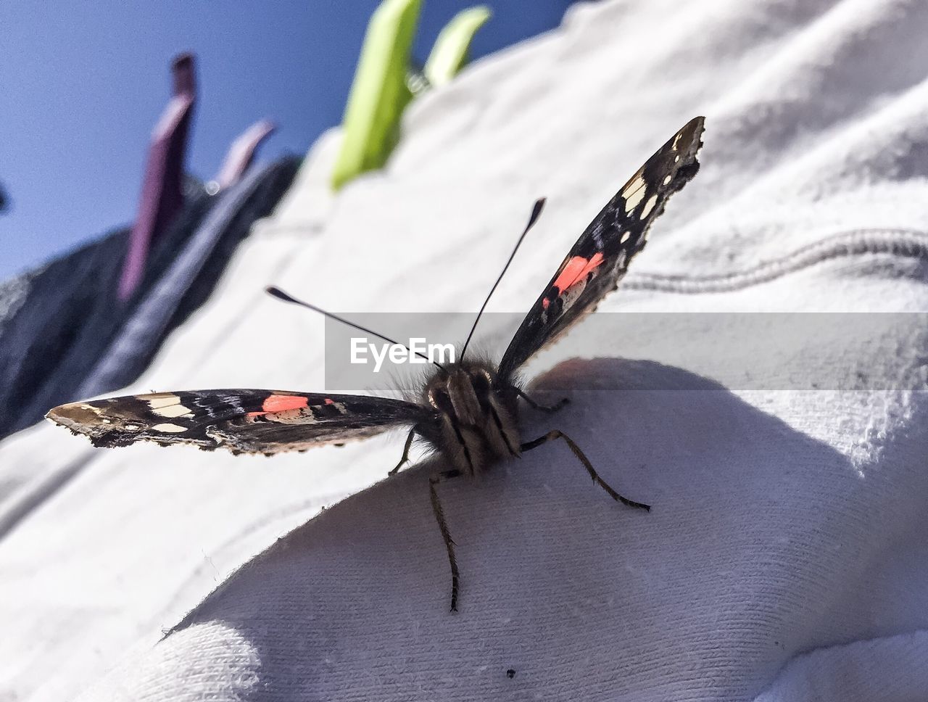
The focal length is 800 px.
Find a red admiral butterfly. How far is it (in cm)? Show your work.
Pixel: (446, 396)
Opposite edges: (93, 442), (697, 168)
Apparent size = √((697 − 93)² + (442 − 168)²) = 663 px
Real size ≈ 5.8 cm
Distance from the camera = focal length × real size ÷ apparent size = 800 × 5.8 ÷ 663 = 7.0 cm
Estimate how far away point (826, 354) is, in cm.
7.7
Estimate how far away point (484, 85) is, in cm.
16.6
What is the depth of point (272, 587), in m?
0.065
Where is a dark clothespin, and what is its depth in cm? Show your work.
Pixel: (162, 175)
Opposite edges: (128, 297), (191, 54)
Apparent size = √((191 − 128)² + (297 − 54)²) = 251 px
Real size ≈ 5.2 cm
Distance from the camera = focal length × real size ÷ apparent size = 800 × 5.2 ÷ 251 = 16.6 cm
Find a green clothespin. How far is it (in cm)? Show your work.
Pixel: (454, 45)
Opposite edges: (430, 83), (481, 5)
Apparent size = √((481 − 430)² + (83 − 5)²) = 93 px
Real size ≈ 2.3 cm
Distance from the camera = focal length × real size ÷ apparent size = 800 × 2.3 ÷ 93 = 19.8 cm
